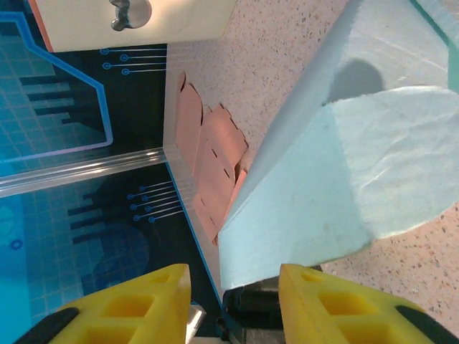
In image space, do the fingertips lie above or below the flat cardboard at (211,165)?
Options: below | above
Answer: below
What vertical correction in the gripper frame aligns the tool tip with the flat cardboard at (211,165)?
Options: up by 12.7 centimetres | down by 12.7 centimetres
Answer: down by 12.7 centimetres
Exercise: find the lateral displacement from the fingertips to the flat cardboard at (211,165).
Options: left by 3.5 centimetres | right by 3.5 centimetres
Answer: left by 3.5 centimetres
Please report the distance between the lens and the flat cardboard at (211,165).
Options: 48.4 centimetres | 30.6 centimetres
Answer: 48.4 centimetres
